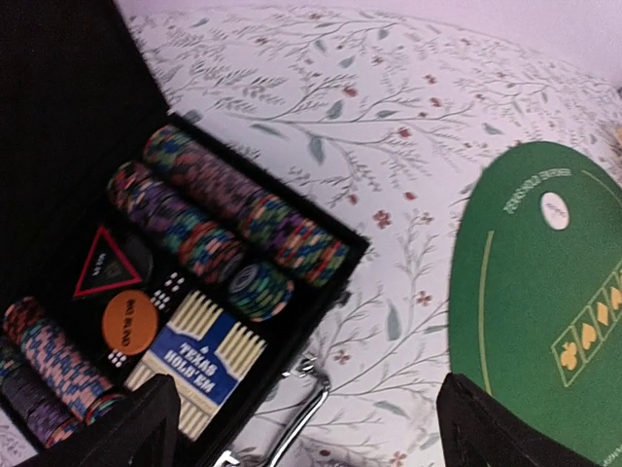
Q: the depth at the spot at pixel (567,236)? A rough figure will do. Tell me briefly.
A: The spot at pixel (567,236) is at a depth of 0.31 m.
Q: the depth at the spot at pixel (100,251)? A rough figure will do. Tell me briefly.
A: The spot at pixel (100,251) is at a depth of 0.22 m.
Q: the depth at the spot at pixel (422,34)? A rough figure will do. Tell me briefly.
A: The spot at pixel (422,34) is at a depth of 0.40 m.
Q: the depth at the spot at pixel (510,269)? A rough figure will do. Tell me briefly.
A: The spot at pixel (510,269) is at a depth of 0.29 m.
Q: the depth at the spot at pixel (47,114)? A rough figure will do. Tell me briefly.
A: The spot at pixel (47,114) is at a depth of 0.18 m.
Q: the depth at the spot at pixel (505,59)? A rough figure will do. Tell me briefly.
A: The spot at pixel (505,59) is at a depth of 0.42 m.
